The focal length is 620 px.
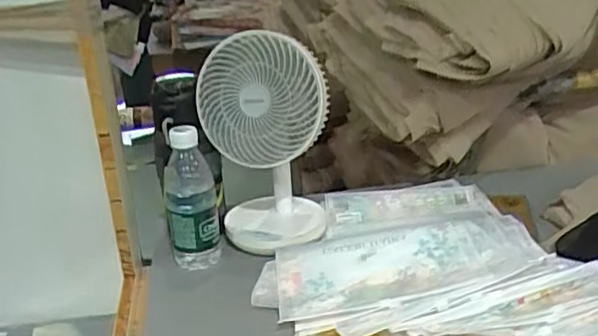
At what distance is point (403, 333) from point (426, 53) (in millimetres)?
368

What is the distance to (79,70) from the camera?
0.671 metres

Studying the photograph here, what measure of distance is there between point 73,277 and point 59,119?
234 mm

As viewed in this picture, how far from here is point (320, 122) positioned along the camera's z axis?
73.5 centimetres

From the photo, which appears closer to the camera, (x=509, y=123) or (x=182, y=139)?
(x=182, y=139)

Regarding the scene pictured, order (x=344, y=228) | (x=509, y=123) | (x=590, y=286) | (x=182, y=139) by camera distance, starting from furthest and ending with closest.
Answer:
(x=509, y=123)
(x=344, y=228)
(x=182, y=139)
(x=590, y=286)

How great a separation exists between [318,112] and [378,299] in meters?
0.230

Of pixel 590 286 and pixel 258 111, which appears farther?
pixel 258 111

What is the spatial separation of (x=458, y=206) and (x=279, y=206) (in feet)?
0.826

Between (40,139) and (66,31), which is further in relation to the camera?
(40,139)

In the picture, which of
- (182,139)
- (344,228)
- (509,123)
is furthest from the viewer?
(509,123)

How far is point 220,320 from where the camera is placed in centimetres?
68.0

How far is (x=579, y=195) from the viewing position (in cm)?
83.1

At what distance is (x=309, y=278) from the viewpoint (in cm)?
68.2

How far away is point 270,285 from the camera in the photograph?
2.231 feet

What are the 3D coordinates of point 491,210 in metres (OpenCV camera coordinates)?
(0.265, 0.059, 0.853)

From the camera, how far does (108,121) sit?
2.262ft

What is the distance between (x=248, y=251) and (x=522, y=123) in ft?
1.514

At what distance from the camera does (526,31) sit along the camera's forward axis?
2.550 feet

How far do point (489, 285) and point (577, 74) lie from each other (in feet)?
1.477

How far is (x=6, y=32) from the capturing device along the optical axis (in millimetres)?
644

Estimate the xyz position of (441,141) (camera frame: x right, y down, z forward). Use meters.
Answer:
(0.200, -0.038, 0.872)

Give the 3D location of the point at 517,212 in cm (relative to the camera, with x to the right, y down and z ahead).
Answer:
(29.8, 6.0, 84.4)
